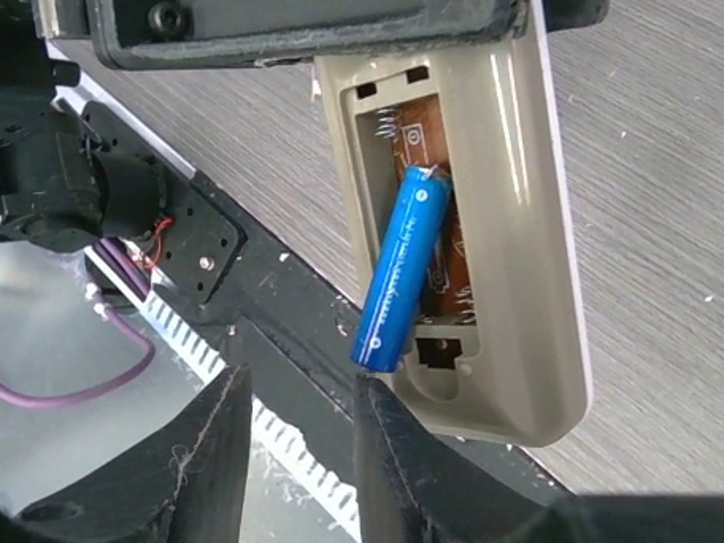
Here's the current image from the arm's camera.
Input: Determine whether the blue battery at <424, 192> is within 60mm of the end-effector fingertips.
Output: Yes.
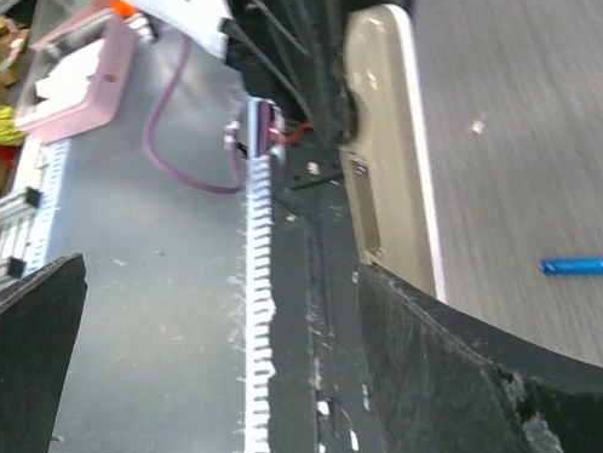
Input: Determine whether the blue battery at <580, 265> is within 570mm of the end-effector fingertips.
Output: Yes.
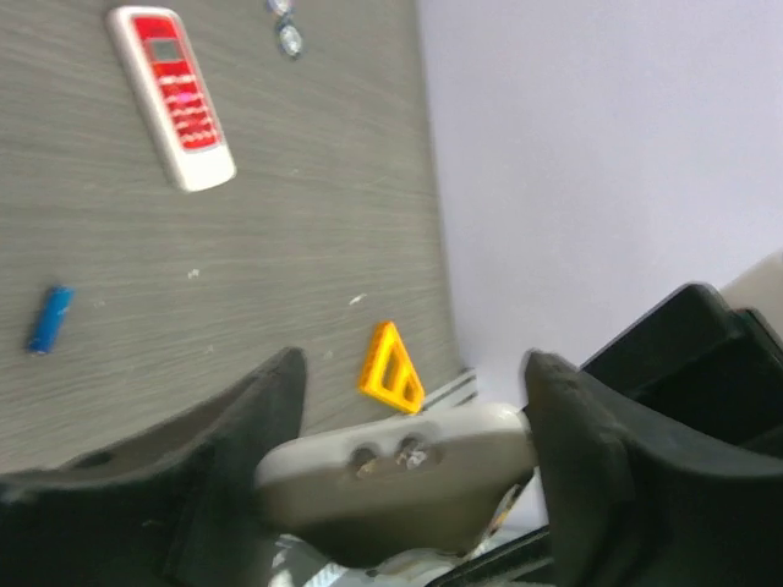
Input: Determine whether the blue battery is within 360mm of the end-effector fingertips.
Output: Yes.
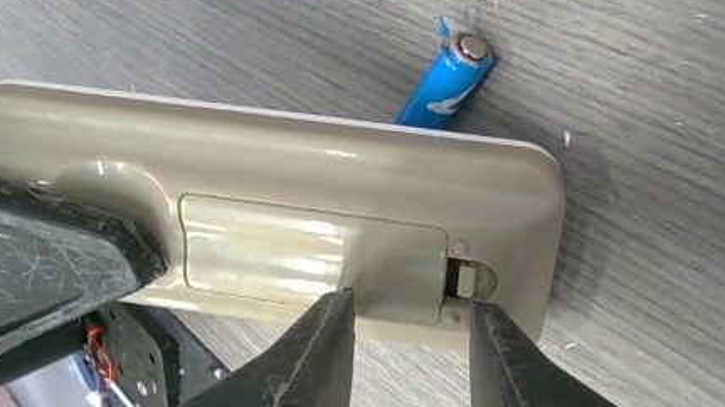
Input: Determine whether the small blue cylindrical battery is within 74mm of the end-effector fingertips.
Output: Yes.
